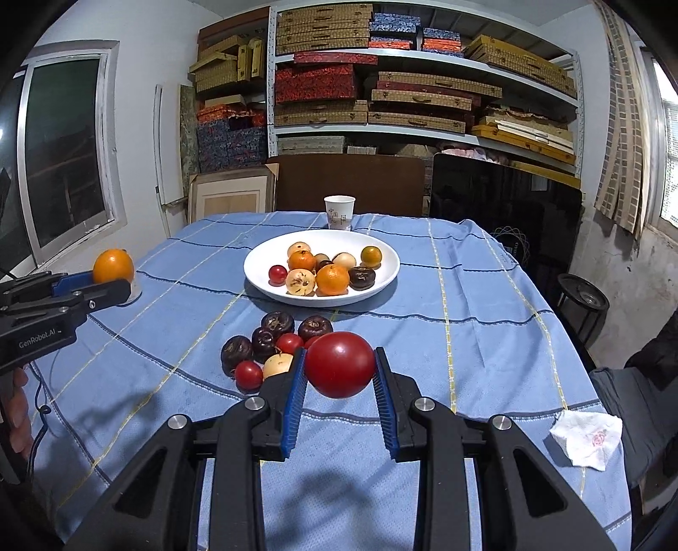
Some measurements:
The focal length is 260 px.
Query: Is point column 263, row 308 nearer to the camera than point column 181, row 118, or the other way round? Return JSON.
Result: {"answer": "point column 263, row 308"}
Query: In this picture, how far from the camera is point column 279, row 443 in inches? Return JSON.
Result: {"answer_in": 2.4}
Query: Compare the depth of point column 470, row 123 and point column 248, row 327; which is closer to the camera? Return JSON.
Result: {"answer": "point column 248, row 327"}
Query: Say how far point column 222, row 425 is from point column 279, row 443. Report lengths in inches. Return JSON.
Result: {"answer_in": 0.7}
Query: Relative to the camera, is point column 317, row 195 nearer than point column 222, row 425? Return JSON.
Result: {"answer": false}
Query: How far is it from point column 181, row 118 over to point column 317, row 195 in inches? Return JSON.
Result: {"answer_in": 43.9}
